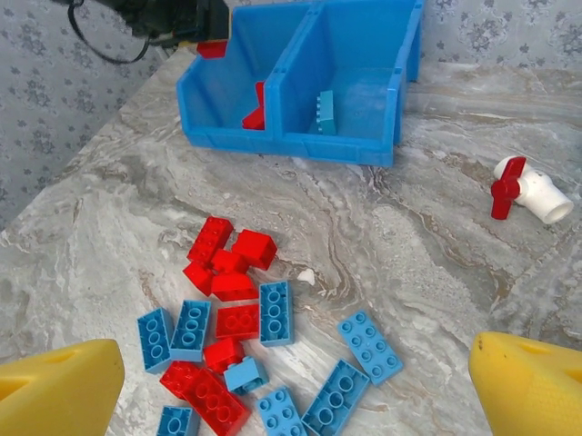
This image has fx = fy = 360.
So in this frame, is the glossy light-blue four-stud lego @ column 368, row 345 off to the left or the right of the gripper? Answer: right
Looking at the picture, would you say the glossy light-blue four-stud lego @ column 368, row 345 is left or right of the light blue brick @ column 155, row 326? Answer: right
